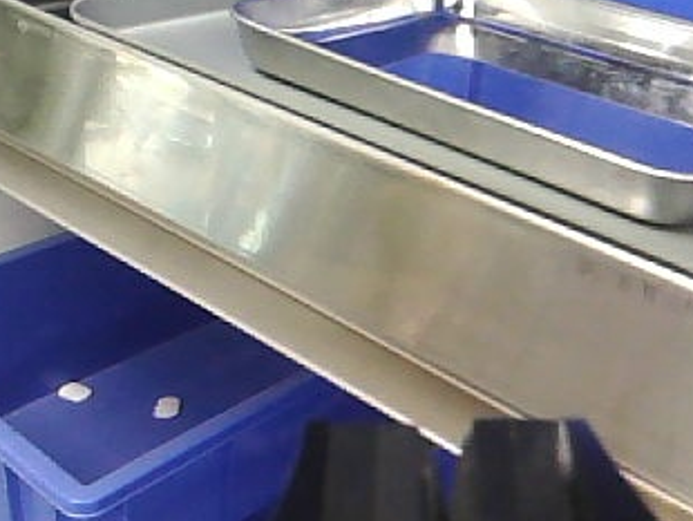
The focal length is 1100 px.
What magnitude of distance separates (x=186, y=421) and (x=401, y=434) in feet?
3.209

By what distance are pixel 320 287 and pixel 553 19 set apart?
24.4 cm

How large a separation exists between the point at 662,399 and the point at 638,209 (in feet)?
0.241

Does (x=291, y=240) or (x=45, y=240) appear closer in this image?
(x=291, y=240)

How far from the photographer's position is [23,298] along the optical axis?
1.051m

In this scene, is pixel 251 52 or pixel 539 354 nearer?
pixel 539 354

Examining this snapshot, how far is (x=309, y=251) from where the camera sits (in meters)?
0.390

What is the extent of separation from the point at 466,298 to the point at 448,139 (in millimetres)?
78

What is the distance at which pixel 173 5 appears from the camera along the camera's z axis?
537 millimetres

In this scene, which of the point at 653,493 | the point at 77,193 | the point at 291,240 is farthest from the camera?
the point at 77,193

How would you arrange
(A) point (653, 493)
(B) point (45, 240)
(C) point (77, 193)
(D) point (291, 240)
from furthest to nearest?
(B) point (45, 240) → (C) point (77, 193) → (D) point (291, 240) → (A) point (653, 493)

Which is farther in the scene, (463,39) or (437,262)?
(463,39)

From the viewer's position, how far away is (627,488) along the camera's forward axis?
9.9 centimetres

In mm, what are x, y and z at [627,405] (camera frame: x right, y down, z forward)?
(79, 41, 309)

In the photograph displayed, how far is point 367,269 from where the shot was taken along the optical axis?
371 mm

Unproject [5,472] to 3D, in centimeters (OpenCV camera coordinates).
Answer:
(-24.9, 15.6, 85.5)

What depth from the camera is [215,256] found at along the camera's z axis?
439 mm

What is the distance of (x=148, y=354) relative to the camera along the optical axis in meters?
1.160

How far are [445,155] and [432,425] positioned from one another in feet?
0.322

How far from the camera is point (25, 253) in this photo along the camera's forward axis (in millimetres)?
1041

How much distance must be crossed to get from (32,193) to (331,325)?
0.190m

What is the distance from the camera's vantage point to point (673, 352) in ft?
0.958

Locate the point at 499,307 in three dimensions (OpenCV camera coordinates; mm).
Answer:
(46, 14, 333)
